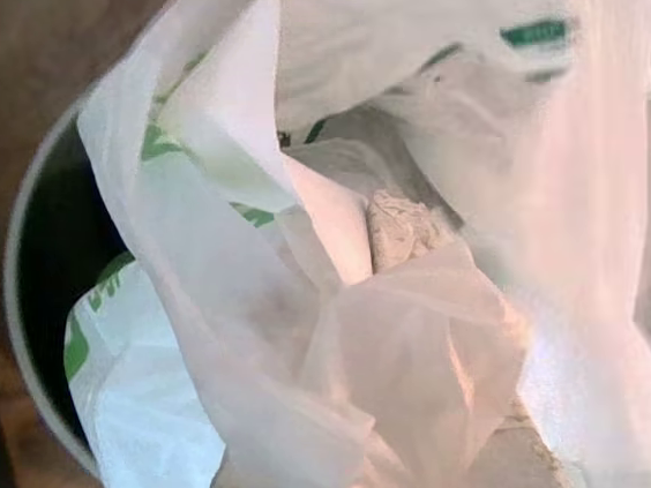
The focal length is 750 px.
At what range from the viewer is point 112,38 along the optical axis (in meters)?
0.57

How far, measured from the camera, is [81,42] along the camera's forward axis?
573 mm

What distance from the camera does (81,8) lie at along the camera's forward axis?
0.57 metres

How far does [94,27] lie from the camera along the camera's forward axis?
573mm

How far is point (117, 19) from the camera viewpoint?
1.877ft

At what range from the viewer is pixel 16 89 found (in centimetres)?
57.6
